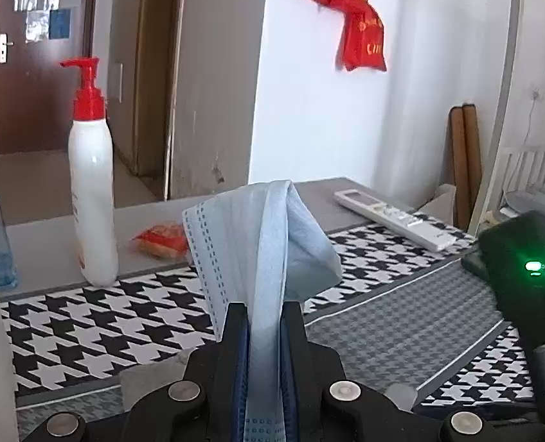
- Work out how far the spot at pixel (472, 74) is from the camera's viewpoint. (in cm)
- 210.3 cm
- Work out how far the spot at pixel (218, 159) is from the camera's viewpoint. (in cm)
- 166.9 cm
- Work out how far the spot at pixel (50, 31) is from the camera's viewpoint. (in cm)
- 282.9 cm
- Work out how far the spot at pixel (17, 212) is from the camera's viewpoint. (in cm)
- 203.6 cm
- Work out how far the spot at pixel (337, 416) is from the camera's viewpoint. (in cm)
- 7.5 cm
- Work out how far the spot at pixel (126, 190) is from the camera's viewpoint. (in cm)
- 252.9 cm
